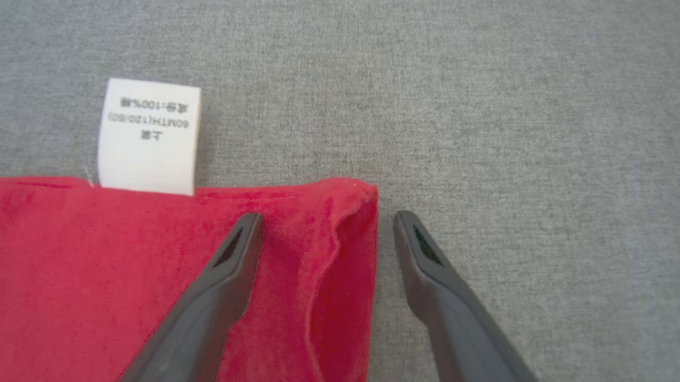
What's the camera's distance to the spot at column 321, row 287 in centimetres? 9.7 cm
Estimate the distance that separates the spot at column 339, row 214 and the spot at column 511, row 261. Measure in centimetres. 5.4 cm
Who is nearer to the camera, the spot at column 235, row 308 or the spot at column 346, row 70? the spot at column 235, row 308
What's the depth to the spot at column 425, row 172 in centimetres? 10.8 cm
